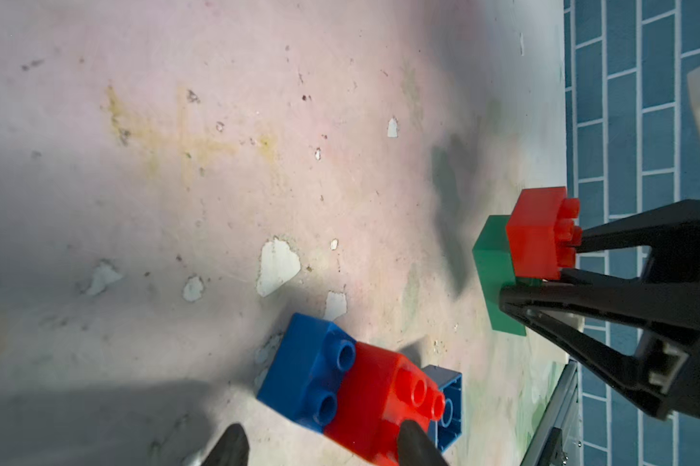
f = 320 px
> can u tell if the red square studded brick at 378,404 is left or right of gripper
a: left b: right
b
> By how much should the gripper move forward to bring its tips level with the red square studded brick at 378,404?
0.007 m
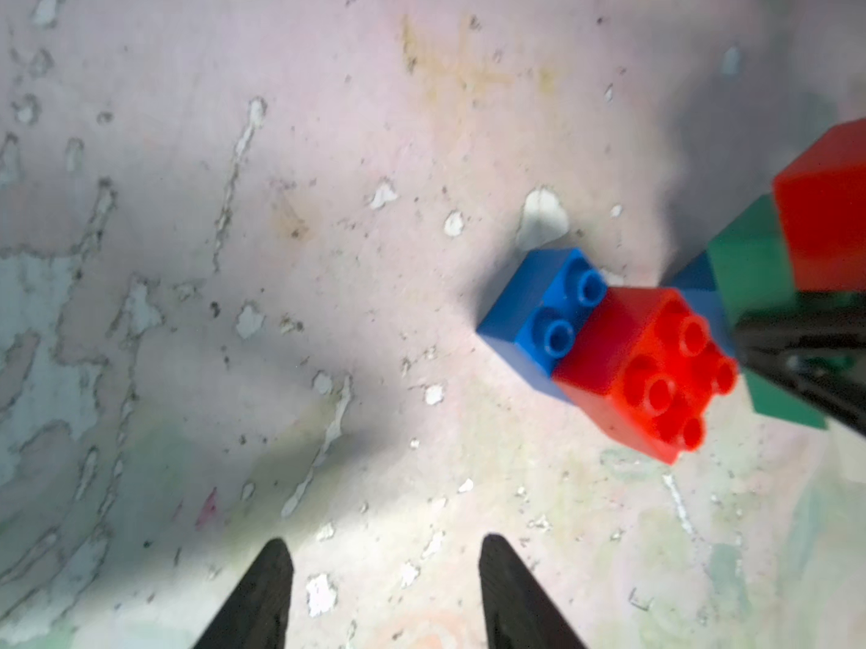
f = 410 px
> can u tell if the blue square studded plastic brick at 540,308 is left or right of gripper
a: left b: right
b
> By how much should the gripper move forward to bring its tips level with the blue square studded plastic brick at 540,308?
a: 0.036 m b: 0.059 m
a
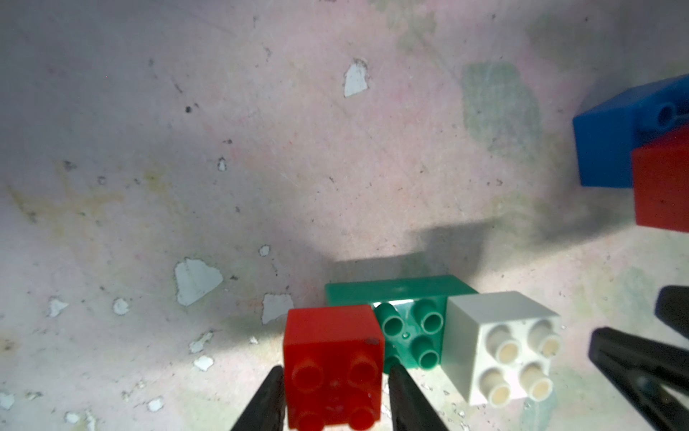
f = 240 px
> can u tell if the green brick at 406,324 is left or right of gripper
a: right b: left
a
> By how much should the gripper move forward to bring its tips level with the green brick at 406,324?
0.007 m
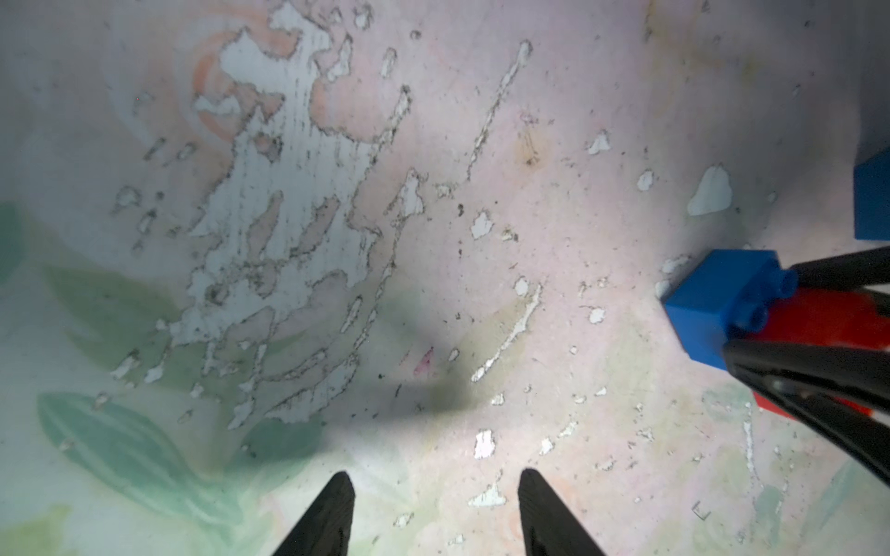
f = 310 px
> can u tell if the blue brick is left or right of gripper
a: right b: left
a
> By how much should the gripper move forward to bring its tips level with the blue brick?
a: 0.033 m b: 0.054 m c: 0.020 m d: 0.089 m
a
